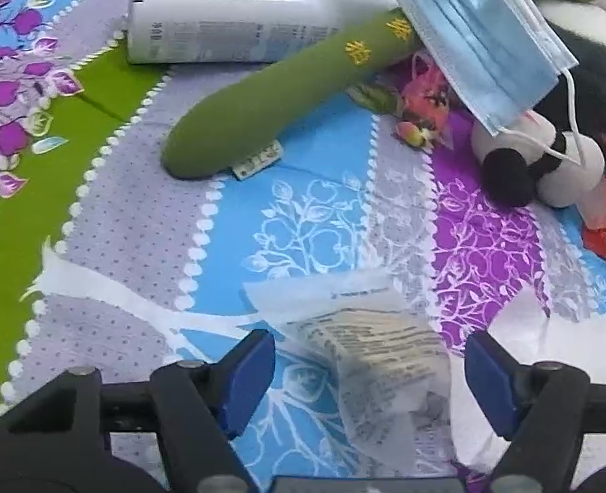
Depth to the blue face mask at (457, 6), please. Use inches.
11.6

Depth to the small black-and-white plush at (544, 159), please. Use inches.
12.1

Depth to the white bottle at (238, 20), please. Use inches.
11.3

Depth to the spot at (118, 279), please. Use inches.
7.7

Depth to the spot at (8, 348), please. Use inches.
6.4

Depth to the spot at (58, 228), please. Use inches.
7.8

